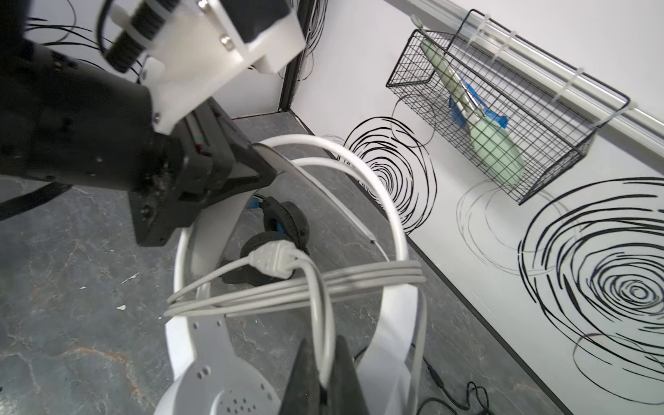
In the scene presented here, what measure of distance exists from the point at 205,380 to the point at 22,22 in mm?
171

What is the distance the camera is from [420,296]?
0.149m

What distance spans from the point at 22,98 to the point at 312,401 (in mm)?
144

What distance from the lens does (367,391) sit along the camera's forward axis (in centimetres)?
12.0

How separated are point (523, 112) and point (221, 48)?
0.503 m

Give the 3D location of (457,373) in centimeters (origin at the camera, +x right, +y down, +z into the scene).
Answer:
(23.5, 29.3, 51.0)

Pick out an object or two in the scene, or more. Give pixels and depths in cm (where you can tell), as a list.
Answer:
- white cable (280, 295)
- black headphones (283, 218): 46.8 cm
- loose black cable (453, 401)

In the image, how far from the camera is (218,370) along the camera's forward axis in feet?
0.543

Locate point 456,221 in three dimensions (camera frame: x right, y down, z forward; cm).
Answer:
(29.2, 3.1, 62.9)

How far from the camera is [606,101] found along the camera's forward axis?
1.239ft

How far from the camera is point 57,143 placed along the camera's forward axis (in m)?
0.106

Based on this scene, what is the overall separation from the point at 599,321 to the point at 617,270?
100 millimetres

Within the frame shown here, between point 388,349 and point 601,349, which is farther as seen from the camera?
point 601,349

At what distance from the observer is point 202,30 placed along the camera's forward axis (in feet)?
0.402

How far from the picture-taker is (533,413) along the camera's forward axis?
51.7cm

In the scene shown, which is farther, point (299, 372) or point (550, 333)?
point (550, 333)

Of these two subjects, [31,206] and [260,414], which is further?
[260,414]

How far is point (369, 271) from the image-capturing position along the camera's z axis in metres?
0.145
